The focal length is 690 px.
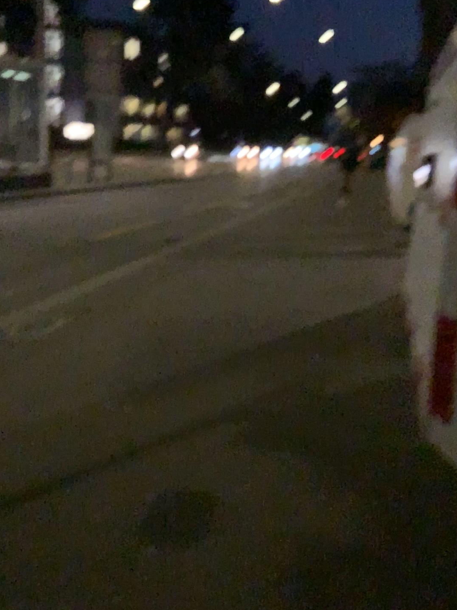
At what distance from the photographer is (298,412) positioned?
143 inches

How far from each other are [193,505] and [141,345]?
2.15 m

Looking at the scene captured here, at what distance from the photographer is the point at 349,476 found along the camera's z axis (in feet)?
9.67

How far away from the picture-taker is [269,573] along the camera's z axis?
7.42 feet

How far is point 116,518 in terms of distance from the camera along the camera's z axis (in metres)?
2.53

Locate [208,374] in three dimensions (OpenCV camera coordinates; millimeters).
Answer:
(-117, 416, 4156)

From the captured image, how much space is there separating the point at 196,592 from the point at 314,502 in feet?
2.39

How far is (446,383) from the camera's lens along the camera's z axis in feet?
10.8

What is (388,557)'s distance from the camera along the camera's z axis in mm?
2370

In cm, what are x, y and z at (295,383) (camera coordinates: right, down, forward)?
(39, 46, 406)

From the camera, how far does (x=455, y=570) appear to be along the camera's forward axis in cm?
230

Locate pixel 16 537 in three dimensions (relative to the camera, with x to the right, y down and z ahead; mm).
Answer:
(-721, 792, 2391)

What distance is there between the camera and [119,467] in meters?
2.92

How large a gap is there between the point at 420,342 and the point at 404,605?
2.45 meters

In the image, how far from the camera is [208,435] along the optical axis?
329cm
